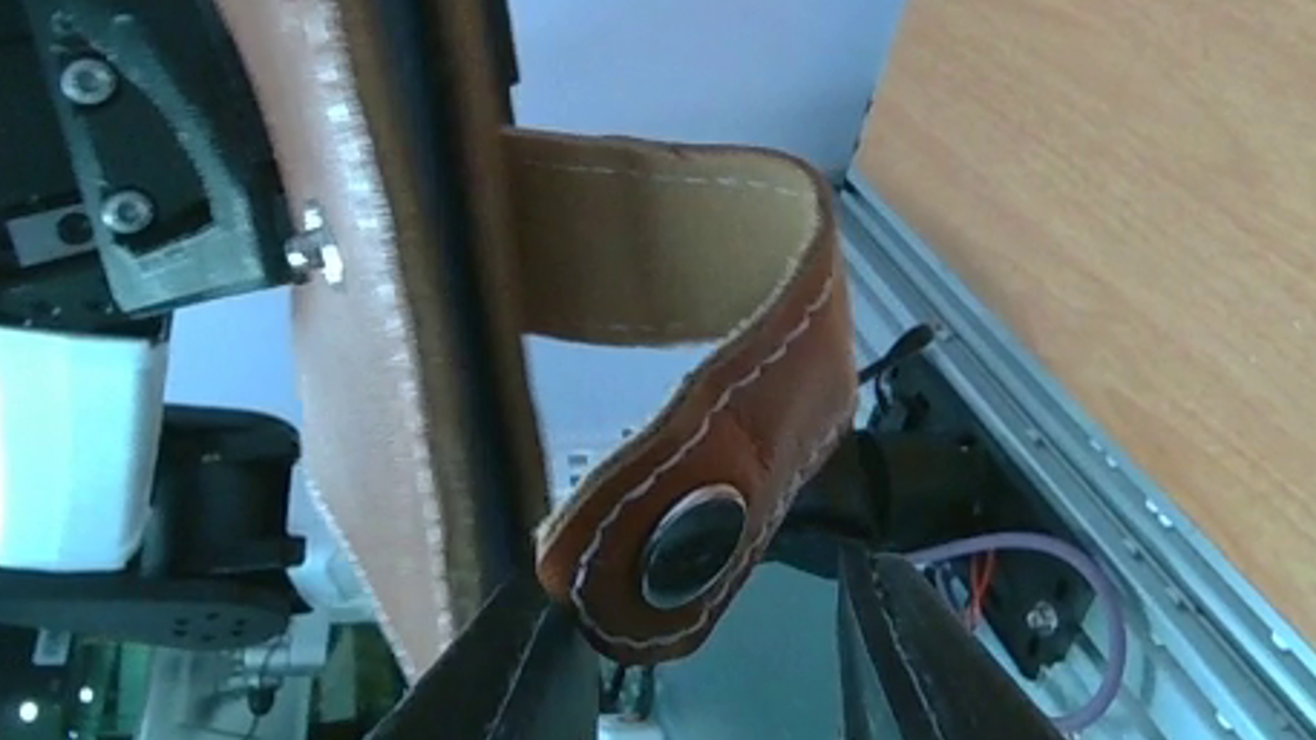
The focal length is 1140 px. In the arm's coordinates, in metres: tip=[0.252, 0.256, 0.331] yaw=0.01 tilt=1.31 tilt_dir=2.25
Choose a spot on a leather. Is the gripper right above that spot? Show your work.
Leather: at (611, 243)
Spot straight below the gripper: (716, 609)
Error right in the image ≈ 0.004 m
Error up in the image ≈ 0.030 m
Image right, in the arm's axes = (cos(yaw), sin(yaw)) = (cos(0.01), sin(0.01)) = (1.000, 0.010)
Image up, in the arm's axes = (-sin(yaw), cos(yaw)) = (-0.010, 1.000)
Move = error right × image right + error up × image up = 0.004 × (1.000, 0.010) + 0.030 × (-0.010, 1.000) = (0.004, 0.030) m
Goal = tip + move = (0.252, 0.256) + (0.004, 0.030) = (0.256, 0.286) m
Length of the move = √(0.004² + 0.030²) = 0.030 m
Lined up (within 0.02 m)? 0.030 ≥ 0.02, so no
